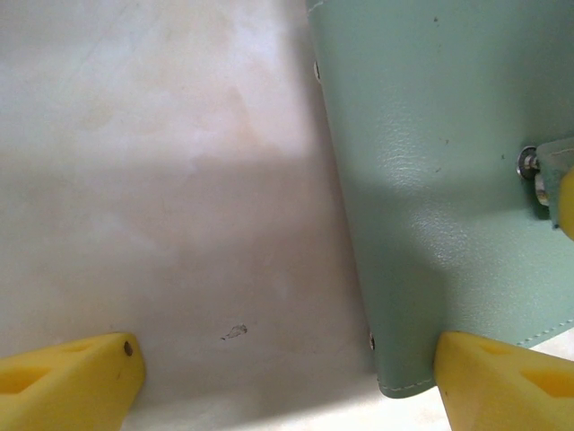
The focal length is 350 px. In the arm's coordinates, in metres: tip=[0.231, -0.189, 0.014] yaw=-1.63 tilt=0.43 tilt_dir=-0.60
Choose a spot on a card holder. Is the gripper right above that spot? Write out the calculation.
Card holder: pixel (448, 180)
Spot straight below the gripper: (279, 339)
Gap right in the image ≈ 0.037 m
Gap up in the image ≈ 0.044 m
Image right, in the arm's axes = (cos(yaw), sin(yaw)) = (cos(-1.63), sin(-1.63)) = (-0.059, -0.998)
Image up, in the arm's axes = (-sin(yaw), cos(yaw)) = (0.998, -0.059)
Move = gap right × image right + gap up × image up = 0.037 × (-0.059, -0.998) + 0.044 × (0.998, -0.059) = (0.042, -0.040) m
Goal = tip + move = (0.231, -0.189) + (0.042, -0.040) = (0.273, -0.229) m
Distance to move = √(0.042² + (-0.040)²) = 0.058 m
Lined up (within 0.02 m)? 0.058 ≥ 0.02, so no
